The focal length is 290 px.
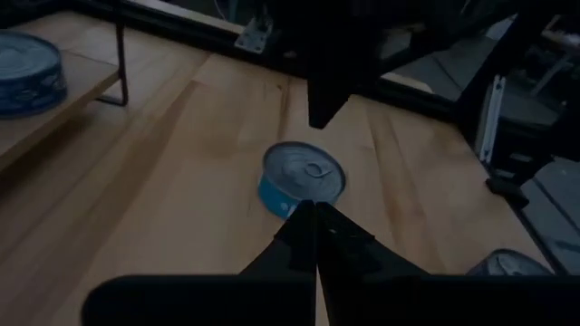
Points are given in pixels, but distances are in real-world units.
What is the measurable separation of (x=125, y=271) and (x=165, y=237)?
3.6 cm

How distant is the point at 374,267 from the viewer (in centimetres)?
6.1

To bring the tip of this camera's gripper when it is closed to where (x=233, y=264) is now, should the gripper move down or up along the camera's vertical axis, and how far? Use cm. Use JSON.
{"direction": "down", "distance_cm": 5.9}

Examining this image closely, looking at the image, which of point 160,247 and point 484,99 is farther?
point 484,99

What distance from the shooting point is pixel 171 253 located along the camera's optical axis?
0.223m

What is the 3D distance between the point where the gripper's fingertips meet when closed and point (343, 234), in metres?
0.033

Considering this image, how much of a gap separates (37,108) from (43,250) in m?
0.110

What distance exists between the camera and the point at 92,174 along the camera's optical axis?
0.841ft

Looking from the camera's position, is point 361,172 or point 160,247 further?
point 361,172

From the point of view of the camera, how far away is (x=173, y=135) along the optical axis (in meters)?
0.323

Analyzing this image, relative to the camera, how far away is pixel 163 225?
23.9 centimetres

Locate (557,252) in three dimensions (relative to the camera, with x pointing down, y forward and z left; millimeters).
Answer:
(107, 357, -326)

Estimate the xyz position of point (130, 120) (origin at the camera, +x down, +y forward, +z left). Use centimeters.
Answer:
(-4.9, 32.1, 17.8)

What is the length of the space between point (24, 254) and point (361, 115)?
1.429 feet

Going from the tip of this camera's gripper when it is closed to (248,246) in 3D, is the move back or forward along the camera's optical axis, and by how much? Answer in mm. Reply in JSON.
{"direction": "forward", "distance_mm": 136}

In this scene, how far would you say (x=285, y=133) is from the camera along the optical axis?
0.385m

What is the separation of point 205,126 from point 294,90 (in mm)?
190

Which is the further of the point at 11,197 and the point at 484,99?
the point at 484,99

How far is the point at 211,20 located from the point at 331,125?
388mm

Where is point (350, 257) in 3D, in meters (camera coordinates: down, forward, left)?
(0.020, 0.065, -0.013)

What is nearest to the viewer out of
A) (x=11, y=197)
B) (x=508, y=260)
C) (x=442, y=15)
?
(x=442, y=15)

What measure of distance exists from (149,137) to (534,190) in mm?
2915

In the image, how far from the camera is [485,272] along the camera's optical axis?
25.5 cm

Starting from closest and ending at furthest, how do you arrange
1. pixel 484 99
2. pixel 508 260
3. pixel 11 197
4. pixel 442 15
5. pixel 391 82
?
pixel 442 15 → pixel 11 197 → pixel 508 260 → pixel 484 99 → pixel 391 82

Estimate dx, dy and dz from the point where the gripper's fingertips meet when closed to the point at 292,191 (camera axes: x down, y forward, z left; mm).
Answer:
(4, 152, 10)

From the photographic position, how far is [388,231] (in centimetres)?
30.4

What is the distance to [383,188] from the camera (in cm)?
35.4
